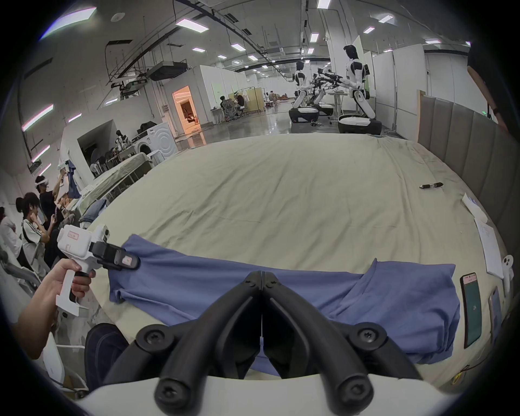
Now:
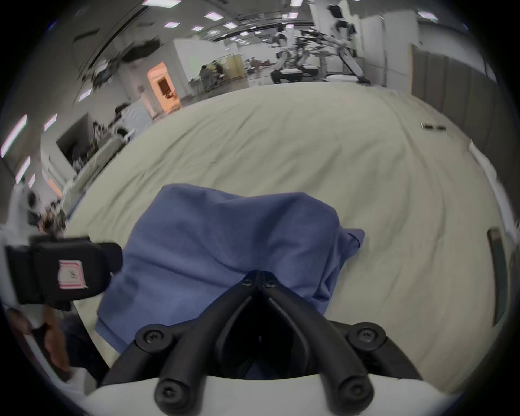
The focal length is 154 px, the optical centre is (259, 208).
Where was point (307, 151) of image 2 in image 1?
[327, 222]
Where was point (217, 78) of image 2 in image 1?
[238, 110]
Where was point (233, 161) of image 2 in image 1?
[276, 223]
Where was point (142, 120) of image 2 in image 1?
[166, 142]
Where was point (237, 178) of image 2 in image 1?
[281, 239]
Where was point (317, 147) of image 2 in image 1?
[335, 218]
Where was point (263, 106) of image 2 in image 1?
[292, 165]
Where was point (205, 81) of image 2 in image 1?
[226, 111]
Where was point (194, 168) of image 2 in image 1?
[243, 223]
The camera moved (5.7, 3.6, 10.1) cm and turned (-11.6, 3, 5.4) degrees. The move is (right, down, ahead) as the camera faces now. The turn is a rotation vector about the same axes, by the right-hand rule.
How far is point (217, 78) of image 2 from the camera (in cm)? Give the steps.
Same point in image 1: (238, 110)
Lens distortion: too large to triangulate
Depth ≈ 497.8 cm
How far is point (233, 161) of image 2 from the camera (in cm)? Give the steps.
Same point in image 1: (276, 223)
Lens distortion: small
With the camera's turn undone = (276, 223) rotated by (11.6, -3, -5.4) degrees = (268, 190)
Shift in x = 268 - 233 = 35 px
Pixels from centre = 268 - 259 = 9 px
Depth = (focal length * move right - pixels from centre * move ahead) / shift = (154 * 5.7 - 9 * 10.1) / 35 = (877.8 - 90.9) / 35 = 786.9 / 35 = 22.5 cm
